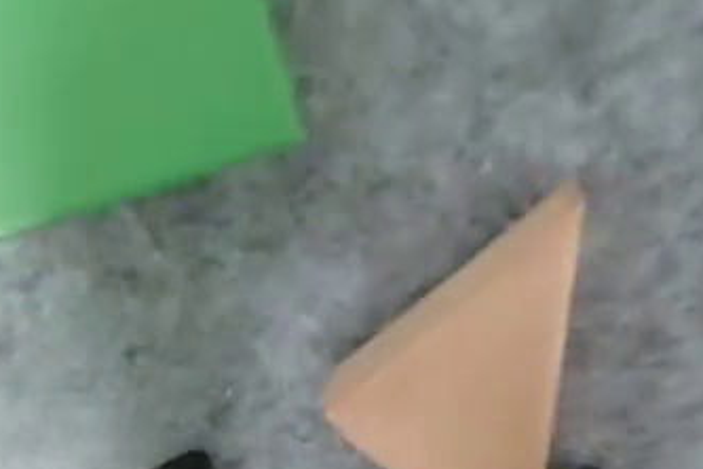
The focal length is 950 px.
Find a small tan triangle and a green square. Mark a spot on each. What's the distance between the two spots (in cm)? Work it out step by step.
Small tan triangle: pixel (467, 385), depth ~ 10.5 cm
Green square: pixel (55, 13), depth ~ 8.7 cm
Difference across the image ~ 5.4 cm
Depth difference = 10.5 - 8.7 = 1.8 cm
Distance = sqrt(difference across the image**2 + depth difference**2) = sqrt(5.4**2 + 1.8**2) = 5.7 cm
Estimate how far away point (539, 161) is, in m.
0.101
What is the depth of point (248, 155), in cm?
9.3
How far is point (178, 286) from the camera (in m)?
0.109
